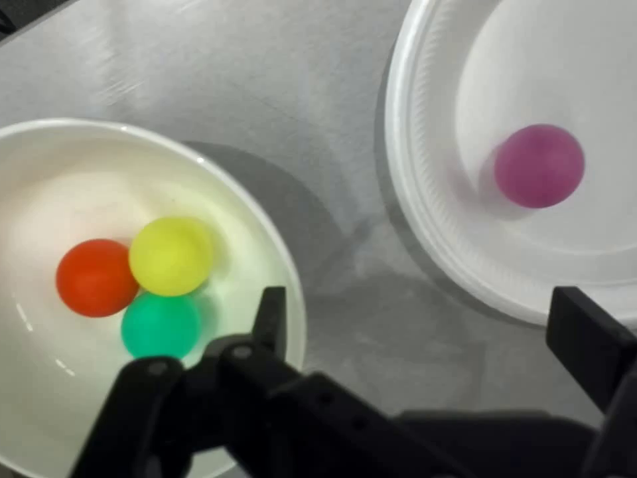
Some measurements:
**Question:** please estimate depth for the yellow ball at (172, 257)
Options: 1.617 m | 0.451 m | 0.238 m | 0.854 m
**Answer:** 0.238 m

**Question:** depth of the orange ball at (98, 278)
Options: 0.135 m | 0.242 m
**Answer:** 0.242 m

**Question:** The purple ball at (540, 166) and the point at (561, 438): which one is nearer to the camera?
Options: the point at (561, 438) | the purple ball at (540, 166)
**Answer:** the point at (561, 438)

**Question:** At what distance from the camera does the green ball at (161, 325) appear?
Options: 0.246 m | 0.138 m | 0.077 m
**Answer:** 0.246 m

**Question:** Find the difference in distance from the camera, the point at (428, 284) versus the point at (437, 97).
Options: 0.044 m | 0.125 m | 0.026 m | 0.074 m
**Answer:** 0.044 m

